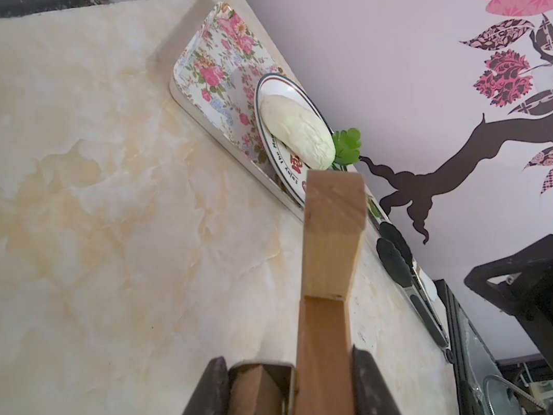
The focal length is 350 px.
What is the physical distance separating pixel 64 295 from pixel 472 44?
0.65m

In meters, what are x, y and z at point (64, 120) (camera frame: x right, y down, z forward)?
(-0.144, -0.056, 0.236)

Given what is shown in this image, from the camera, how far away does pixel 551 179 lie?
638mm

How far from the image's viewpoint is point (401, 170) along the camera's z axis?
718mm

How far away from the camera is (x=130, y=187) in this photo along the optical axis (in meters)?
0.26

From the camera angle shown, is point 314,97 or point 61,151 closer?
point 61,151

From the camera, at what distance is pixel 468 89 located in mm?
602

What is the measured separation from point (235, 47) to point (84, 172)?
29.9 centimetres

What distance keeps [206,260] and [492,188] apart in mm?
629

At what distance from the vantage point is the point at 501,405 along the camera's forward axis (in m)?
0.72

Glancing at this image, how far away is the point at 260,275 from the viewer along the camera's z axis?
33.3cm

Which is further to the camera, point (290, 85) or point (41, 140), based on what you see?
point (290, 85)

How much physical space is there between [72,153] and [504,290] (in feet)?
1.07

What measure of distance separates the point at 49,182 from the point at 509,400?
3.065 ft

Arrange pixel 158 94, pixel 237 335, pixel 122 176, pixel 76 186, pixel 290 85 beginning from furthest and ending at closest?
pixel 290 85
pixel 158 94
pixel 237 335
pixel 122 176
pixel 76 186

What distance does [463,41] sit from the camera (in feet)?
1.86

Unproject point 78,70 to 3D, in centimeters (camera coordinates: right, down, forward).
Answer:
(-14.9, -9.7, 25.7)

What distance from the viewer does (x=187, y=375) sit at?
24.0 centimetres

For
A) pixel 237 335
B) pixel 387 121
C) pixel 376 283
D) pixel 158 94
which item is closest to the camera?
pixel 237 335

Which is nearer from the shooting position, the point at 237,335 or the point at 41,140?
the point at 41,140

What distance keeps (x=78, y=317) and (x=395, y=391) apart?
1.290 feet

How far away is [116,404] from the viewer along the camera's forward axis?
0.20 m

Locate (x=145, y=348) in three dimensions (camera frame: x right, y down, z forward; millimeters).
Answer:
(-81, 82, 224)
